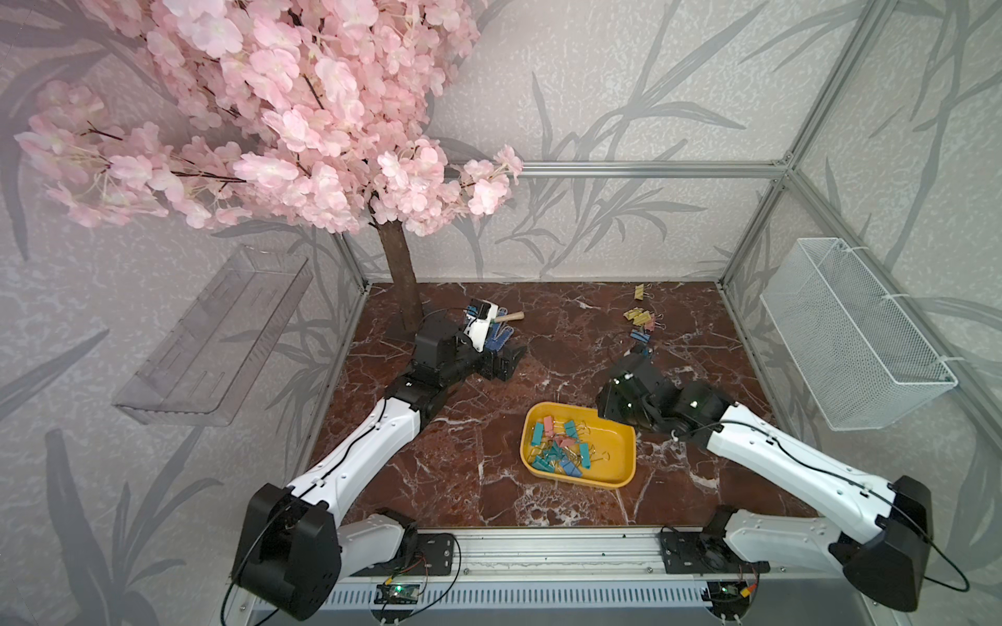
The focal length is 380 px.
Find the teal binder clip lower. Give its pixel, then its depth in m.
(539, 431), 0.891 m
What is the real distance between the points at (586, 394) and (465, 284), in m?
0.53
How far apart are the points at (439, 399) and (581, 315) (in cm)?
63.2
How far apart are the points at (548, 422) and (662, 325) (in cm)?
45.7
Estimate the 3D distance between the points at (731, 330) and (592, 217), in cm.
52.1
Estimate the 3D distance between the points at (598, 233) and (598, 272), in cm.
15.1
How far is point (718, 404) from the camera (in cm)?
53.1
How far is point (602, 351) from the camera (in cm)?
106.8
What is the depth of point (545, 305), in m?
1.17
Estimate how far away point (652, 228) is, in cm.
113.6
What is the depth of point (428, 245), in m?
1.17
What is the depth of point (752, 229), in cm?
109.3
